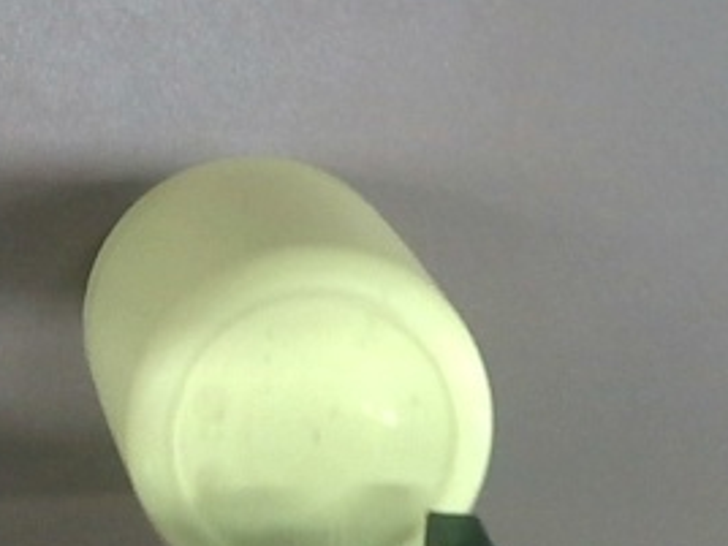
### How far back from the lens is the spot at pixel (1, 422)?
Roughly 23.2 centimeters from the viewpoint.

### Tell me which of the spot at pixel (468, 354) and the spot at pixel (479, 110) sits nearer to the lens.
The spot at pixel (468, 354).

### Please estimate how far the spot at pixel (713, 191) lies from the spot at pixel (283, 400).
roughly 14.3 centimeters

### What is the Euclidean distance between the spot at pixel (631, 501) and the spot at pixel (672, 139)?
Around 8.6 centimeters, point to point.

